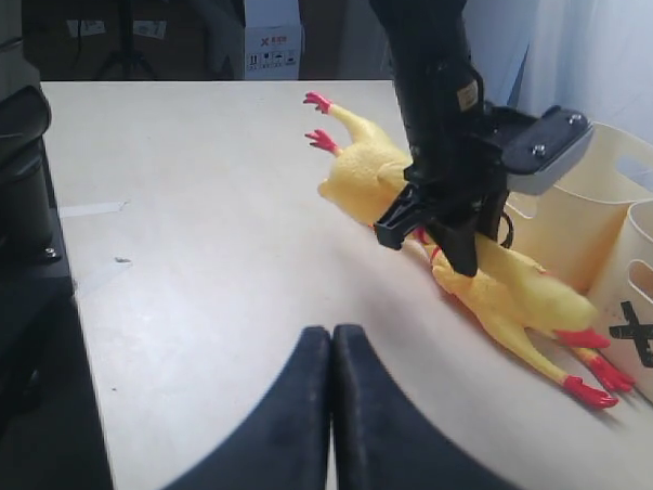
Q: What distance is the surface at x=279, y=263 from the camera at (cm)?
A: roughly 59.1 cm
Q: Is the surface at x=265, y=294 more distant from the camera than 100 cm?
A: no
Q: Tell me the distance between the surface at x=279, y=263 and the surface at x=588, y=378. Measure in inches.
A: roughly 13.1 in
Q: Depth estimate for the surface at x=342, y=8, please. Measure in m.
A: roughly 1.995 m
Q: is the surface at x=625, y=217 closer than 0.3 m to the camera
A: no
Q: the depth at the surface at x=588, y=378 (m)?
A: roughly 0.532 m
